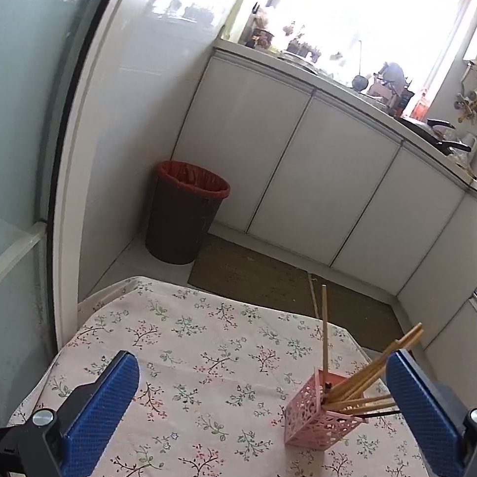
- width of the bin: 21.1 centimetres.
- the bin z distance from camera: 88.9 centimetres.
